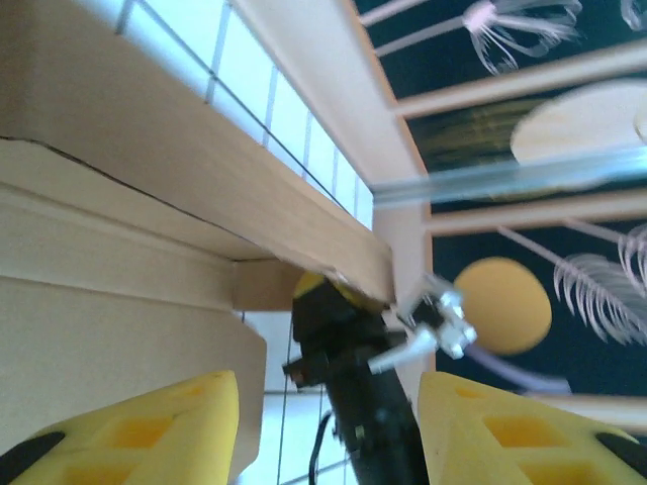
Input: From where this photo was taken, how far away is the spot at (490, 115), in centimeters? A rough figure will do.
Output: 65cm.
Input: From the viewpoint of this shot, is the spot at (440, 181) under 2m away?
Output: Yes.
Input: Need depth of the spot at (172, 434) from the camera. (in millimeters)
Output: 64mm.
